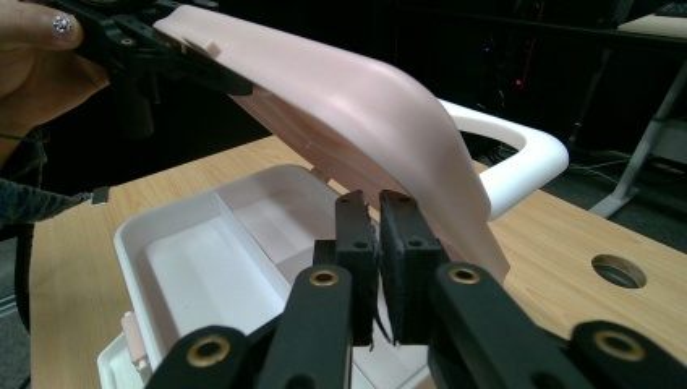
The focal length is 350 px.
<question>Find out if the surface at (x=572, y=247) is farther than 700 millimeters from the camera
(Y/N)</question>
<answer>N</answer>
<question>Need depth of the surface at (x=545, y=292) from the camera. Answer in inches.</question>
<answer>14.1</answer>
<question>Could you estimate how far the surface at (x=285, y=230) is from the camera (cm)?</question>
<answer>28.5</answer>
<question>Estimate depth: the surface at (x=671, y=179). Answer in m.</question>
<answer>1.677</answer>
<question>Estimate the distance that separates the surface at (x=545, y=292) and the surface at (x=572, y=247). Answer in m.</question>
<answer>0.091</answer>
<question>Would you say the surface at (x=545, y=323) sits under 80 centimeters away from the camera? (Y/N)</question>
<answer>Y</answer>
